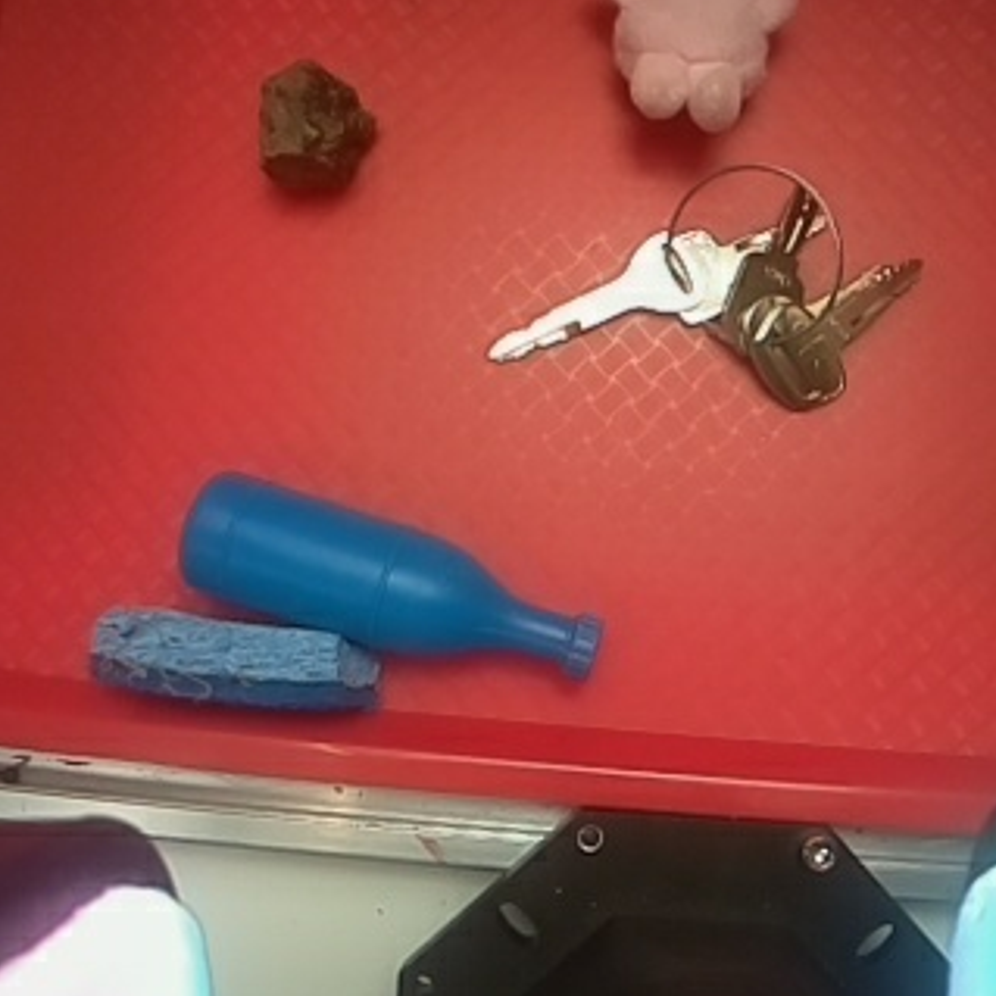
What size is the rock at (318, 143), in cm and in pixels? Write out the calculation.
True size ≈ 3.8 cm
Endpoints: (318, 64), (318, 198)
Size in the image = 198 - 64 = 134 px
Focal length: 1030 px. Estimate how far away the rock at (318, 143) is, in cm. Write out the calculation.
Distance from the camera = focal length · true size / size in the image = 1030 · 3.8 / 134 = 29.2 cm
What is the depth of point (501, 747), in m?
0.281
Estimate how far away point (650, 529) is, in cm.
29.4
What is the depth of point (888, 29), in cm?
30.4
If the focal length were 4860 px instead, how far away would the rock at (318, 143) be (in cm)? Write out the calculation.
Distance from the camera = focal length · true size / size in the image = 4860 · 3.8 / 134 = 137.8 cm
